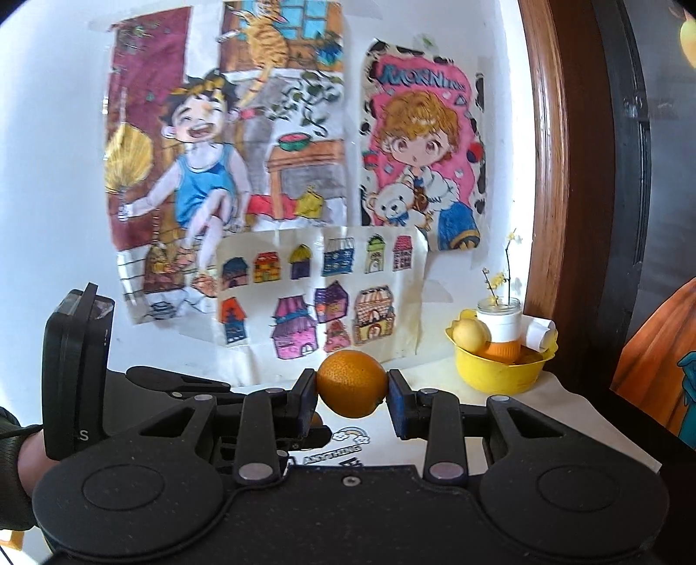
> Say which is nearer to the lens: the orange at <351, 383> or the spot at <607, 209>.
orange at <351, 383>
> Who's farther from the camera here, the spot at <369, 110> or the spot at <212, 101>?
spot at <369, 110>
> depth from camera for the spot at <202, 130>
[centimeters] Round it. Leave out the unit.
38
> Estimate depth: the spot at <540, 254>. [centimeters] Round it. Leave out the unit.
54
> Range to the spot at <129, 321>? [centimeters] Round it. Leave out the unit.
43
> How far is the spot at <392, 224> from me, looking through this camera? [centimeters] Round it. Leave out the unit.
53
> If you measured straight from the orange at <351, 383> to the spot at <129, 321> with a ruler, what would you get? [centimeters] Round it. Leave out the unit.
47
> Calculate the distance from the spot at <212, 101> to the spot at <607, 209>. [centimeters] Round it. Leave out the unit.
77
